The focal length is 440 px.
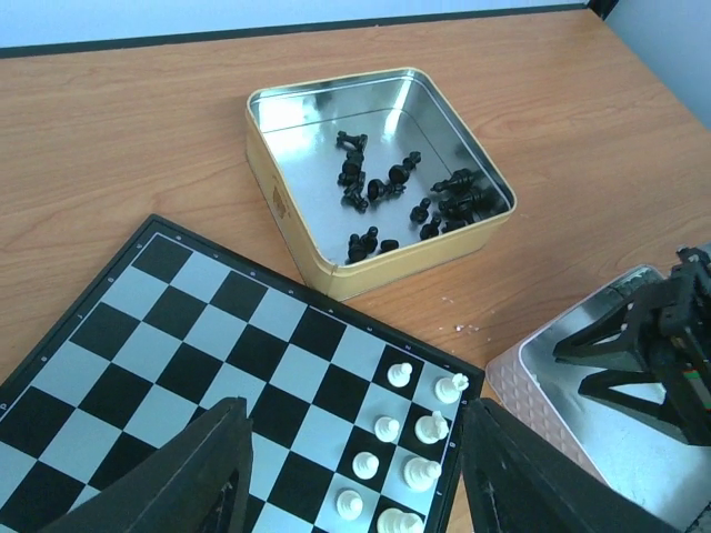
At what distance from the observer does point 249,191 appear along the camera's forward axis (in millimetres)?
382

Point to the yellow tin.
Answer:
[333,264]

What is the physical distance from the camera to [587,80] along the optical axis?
573 millimetres

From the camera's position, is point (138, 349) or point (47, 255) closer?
point (138, 349)

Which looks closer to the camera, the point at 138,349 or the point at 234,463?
the point at 234,463

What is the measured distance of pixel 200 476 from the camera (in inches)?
2.86

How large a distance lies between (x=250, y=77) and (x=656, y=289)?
0.408 m

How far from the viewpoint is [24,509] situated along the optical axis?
0.233 metres

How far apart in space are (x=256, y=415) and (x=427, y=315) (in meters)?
0.157

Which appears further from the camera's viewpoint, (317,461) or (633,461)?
(633,461)

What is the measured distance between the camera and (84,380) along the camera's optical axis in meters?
0.269

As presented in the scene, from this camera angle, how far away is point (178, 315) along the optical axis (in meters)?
0.301

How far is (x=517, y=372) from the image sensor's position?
1.000 ft

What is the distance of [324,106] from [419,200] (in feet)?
0.419

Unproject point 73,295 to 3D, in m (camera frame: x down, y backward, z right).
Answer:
(0.020, -0.310, -0.200)

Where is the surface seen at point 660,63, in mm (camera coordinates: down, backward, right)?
(-317, -667, 479)

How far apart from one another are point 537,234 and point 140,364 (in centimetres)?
36.2

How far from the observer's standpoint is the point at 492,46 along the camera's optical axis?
56.8 cm
